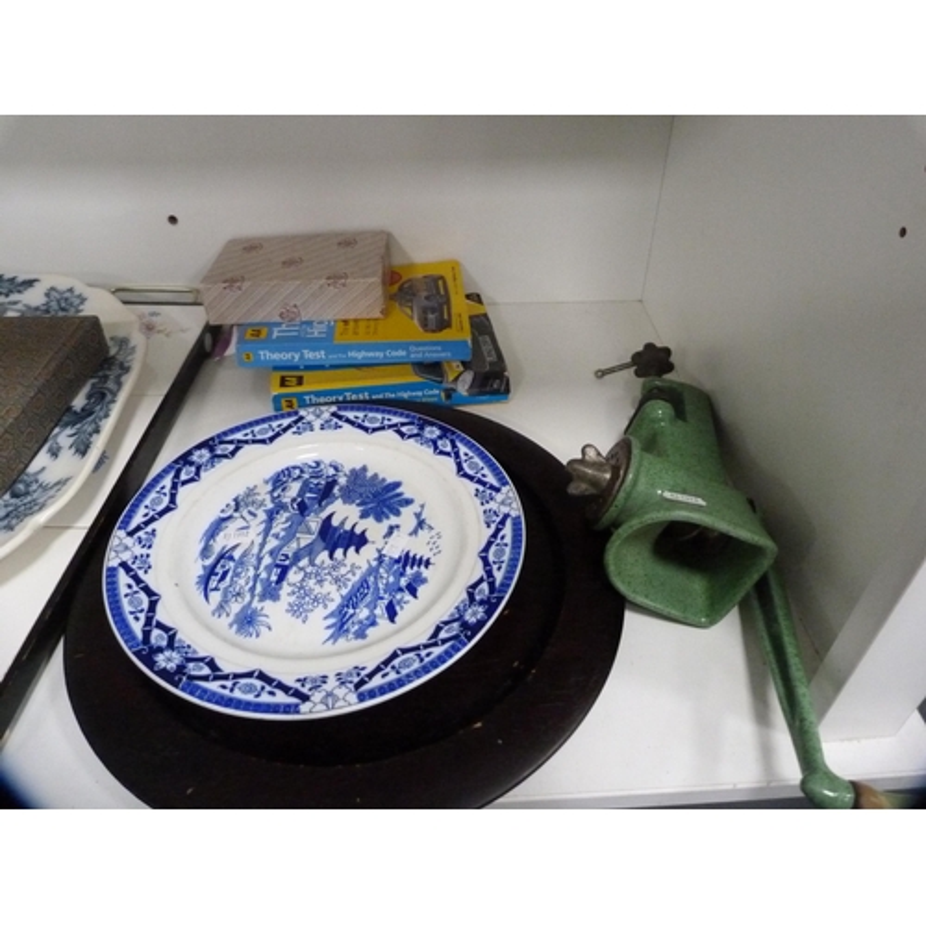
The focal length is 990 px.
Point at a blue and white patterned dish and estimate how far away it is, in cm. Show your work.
Position in the image: (312, 562)
Endpoints: (108, 610), (519, 510)
Span in pixels = √((519 - 108)² + (610 - 510)²) = 423 px
Actual span ≈ 27.6 cm
Distance = focal length · actual span / span in pixels = 990 · 27.6 / 423 = 64.6 cm
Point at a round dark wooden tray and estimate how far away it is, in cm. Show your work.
Position in the image: (399, 732)
Endpoints: (110, 765), (621, 615)
Span in pixels = √((621 - 110)² + (765 - 615)²) = 533 px
Actual span ≈ 30.3 cm
Distance = focal length · actual span / span in pixels = 990 · 30.3 / 533 = 56.3 cm
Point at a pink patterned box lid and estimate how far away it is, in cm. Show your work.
Position in the image: (299, 278)
Endpoints: (200, 289), (387, 269)
Span in pixels = √((387 - 200)² + (289 - 269)²) = 188 px
Actual span ≈ 15.1 cm
Distance = focal length · actual span / span in pixels = 990 · 15.1 / 188 = 79.5 cm
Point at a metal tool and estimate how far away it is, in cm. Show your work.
Position in the image: (700, 545)
Endpoints: (600, 371), (845, 804)
Span in pixels = √((845 - 600)² + (804 - 371)²) = 498 px
Actual span ≈ 30.8 cm
Distance = focal length · actual span / span in pixels = 990 · 30.8 / 498 = 61.2 cm
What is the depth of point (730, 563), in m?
0.62
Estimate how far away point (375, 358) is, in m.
0.79
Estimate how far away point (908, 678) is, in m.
0.55
